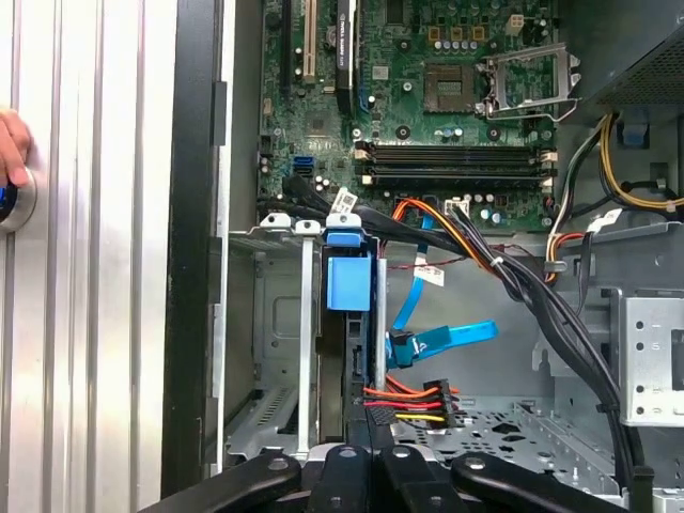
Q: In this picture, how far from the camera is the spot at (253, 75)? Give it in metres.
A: Approximately 0.331 m.
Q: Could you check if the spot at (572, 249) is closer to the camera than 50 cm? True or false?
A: true
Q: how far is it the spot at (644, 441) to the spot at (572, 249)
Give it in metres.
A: I get 0.133 m.
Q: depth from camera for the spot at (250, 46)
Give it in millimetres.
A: It's roughly 322 mm from the lens.
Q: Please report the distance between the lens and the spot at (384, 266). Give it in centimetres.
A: Depth: 22.0 cm.
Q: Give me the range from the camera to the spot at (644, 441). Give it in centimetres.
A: About 22.9 cm from the camera.
